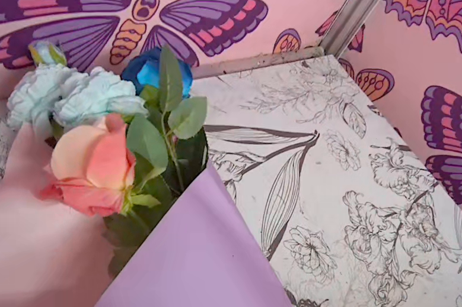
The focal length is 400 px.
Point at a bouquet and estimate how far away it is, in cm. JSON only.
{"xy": [94, 131], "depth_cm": 28.9}
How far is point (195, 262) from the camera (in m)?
0.292
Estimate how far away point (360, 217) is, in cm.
49.0
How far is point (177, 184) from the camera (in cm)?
34.9
